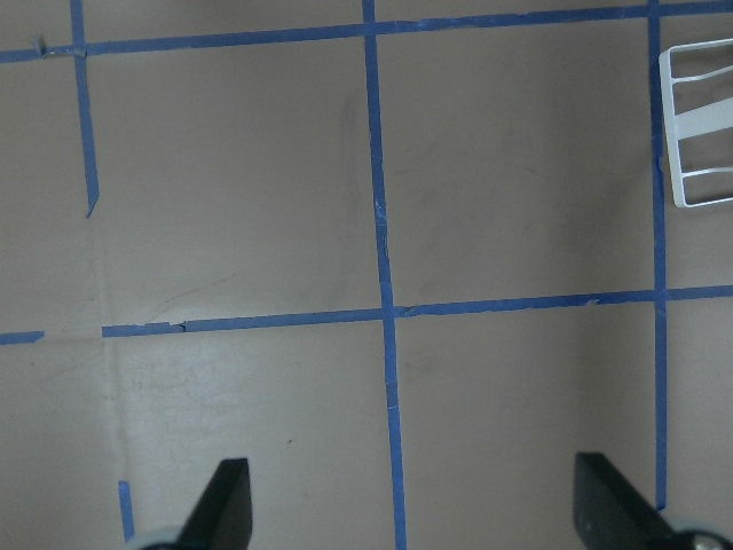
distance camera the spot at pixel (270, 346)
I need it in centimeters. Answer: 46.7 centimeters
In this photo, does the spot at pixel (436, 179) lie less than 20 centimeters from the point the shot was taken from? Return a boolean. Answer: False
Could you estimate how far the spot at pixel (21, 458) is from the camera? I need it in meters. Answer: 0.475 meters
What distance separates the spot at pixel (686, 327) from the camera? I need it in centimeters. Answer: 46.7 centimeters
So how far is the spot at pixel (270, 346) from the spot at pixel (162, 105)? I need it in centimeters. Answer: 22.5 centimeters
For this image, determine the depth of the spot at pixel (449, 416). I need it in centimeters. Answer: 47.4 centimeters
